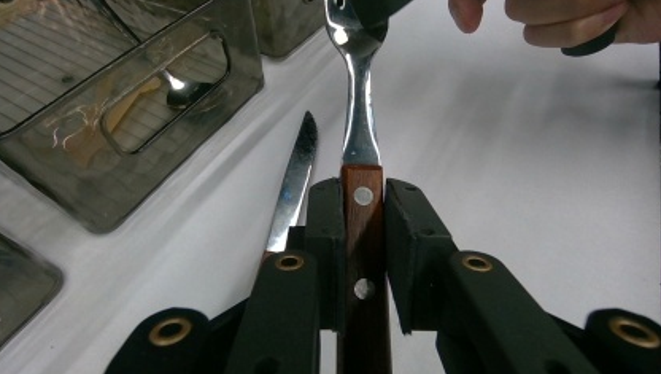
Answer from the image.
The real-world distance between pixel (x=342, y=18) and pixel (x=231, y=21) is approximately 11.3 cm.
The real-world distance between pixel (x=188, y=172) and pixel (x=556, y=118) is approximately 25.1 cm.
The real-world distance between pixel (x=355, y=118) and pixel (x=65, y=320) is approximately 16.5 cm.
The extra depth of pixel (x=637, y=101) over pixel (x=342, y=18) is 14.1 cm.
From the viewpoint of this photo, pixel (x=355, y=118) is 10.2 cm away.
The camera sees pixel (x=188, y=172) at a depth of 20.8 cm.
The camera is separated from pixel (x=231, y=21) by 19.7 cm.
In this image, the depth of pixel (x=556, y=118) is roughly 24.0 cm.
